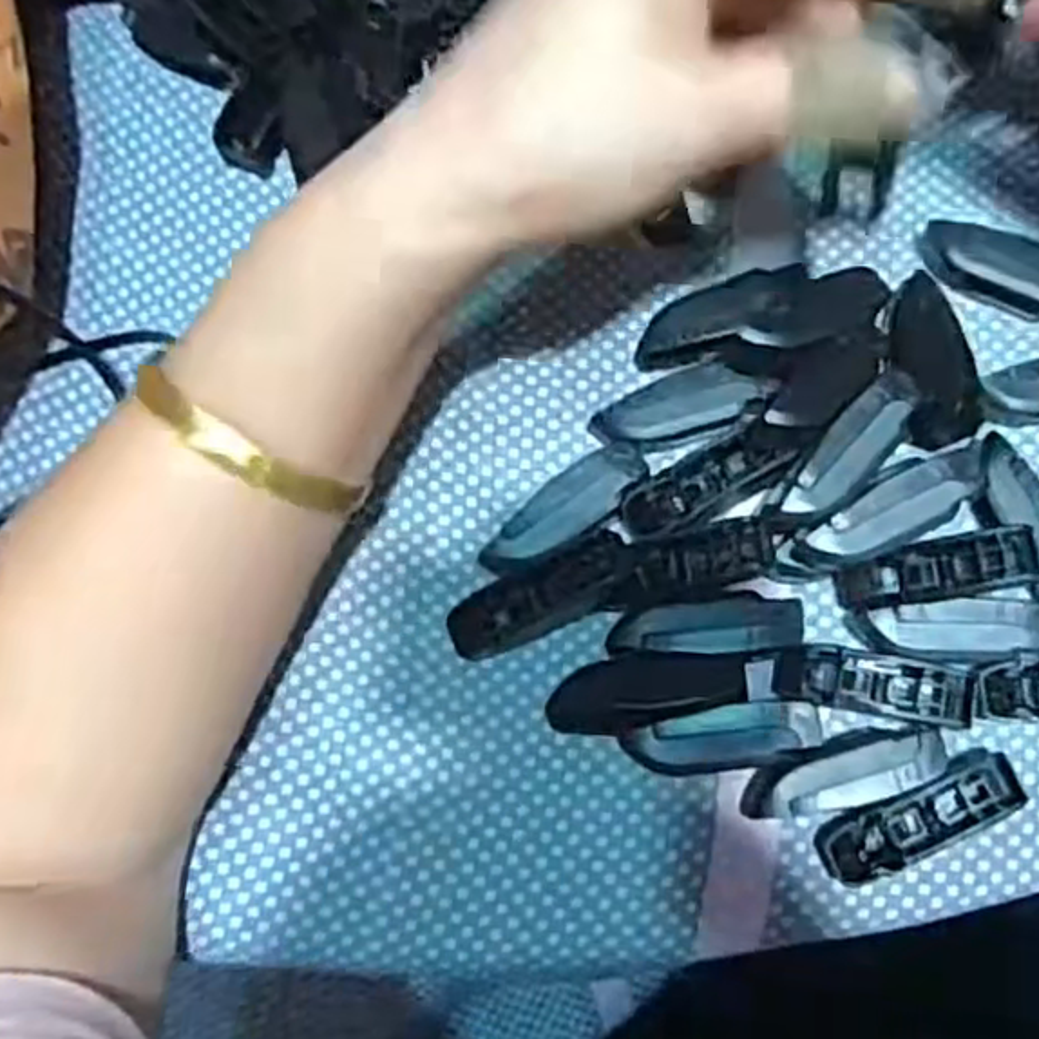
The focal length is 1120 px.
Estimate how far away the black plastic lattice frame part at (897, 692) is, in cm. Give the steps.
Edges: (803, 671), (972, 703)
Actual size: about 4.8 cm
Size in the image = sqrt((972 - 803)^2 + (703 - 671)^2) = 172 px
Depth = focal length * actual size / size in the image = 1120 * 4.8 / 172 = 31.3 cm
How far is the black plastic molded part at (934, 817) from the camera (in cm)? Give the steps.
Edges: (823, 866), (1014, 770)
Actual size: about 5.9 cm
Size in the image = sqrt((1014 - 823)^2 + (866 - 770)^2) = 214 px
Depth = focal length * actual size / size in the image = 1120 * 5.9 / 214 = 30.9 cm
